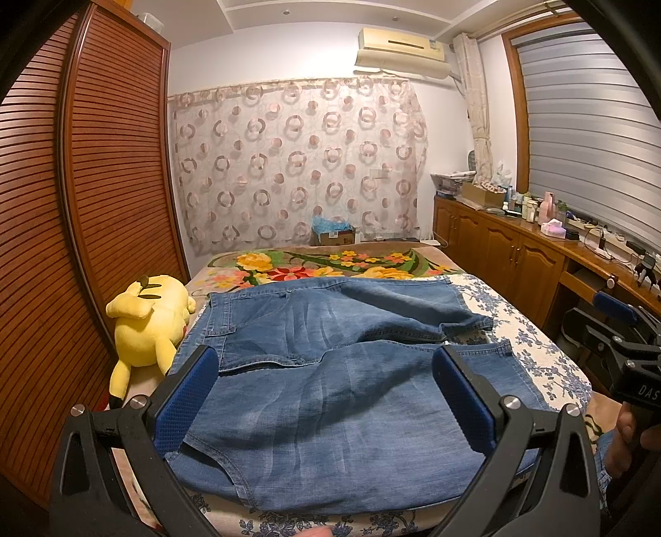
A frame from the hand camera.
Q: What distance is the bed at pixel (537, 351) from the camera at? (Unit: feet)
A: Around 1.0 ft.
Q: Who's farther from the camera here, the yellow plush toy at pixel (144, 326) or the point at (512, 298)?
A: I think the point at (512, 298).
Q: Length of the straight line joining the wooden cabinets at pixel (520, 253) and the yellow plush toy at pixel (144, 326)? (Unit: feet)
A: They're about 6.1 ft apart.
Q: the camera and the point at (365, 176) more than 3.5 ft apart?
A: yes
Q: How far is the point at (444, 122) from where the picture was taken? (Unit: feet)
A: Maybe 6.3 ft.
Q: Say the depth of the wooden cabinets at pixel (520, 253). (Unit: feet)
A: Roughly 4.0 ft.
